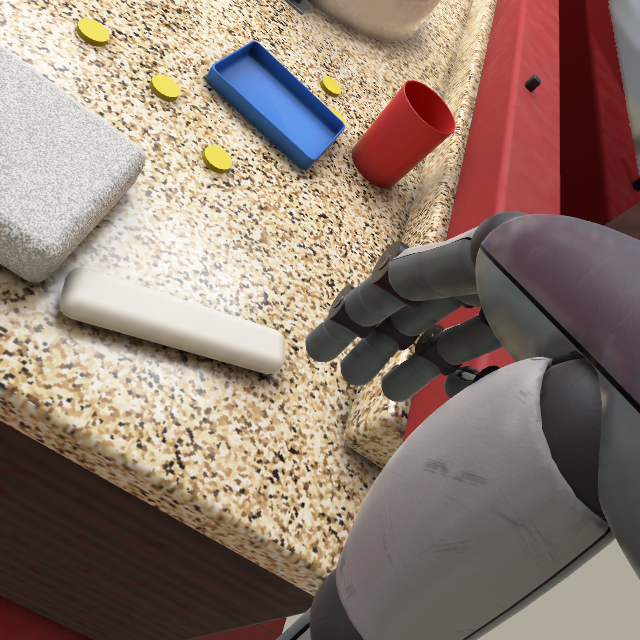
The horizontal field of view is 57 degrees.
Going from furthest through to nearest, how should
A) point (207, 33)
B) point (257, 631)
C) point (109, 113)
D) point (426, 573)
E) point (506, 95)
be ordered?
point (257, 631) > point (506, 95) > point (207, 33) > point (109, 113) > point (426, 573)

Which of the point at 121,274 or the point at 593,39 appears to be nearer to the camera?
the point at 121,274

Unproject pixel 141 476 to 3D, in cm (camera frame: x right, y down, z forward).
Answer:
(-15.0, 13.2, 49.8)

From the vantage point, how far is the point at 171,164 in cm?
67.7

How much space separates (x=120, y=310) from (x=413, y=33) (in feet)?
3.283

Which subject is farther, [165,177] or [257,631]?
[257,631]

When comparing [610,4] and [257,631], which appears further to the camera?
[257,631]

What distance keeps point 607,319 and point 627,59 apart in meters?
1.150

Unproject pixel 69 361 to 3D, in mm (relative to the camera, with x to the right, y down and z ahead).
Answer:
(-212, 35, 501)

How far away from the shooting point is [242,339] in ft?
1.901

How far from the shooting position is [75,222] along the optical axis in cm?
50.6

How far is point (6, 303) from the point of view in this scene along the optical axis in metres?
0.494

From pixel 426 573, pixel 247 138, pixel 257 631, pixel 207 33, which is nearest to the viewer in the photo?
pixel 426 573

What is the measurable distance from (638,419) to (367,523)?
0.045 metres

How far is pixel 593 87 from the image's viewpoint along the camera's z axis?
1.068m

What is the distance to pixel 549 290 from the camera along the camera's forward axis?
94 mm

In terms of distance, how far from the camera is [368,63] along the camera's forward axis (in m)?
1.076

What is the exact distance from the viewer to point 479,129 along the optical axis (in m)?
0.927

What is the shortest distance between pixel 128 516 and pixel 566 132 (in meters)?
0.938

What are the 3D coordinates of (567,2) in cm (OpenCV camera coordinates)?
(62.9, -80.7, 150.5)

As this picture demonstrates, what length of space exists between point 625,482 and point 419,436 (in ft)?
0.102

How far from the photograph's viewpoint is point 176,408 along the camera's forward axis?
536 mm

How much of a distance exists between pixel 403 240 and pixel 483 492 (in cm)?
78.3
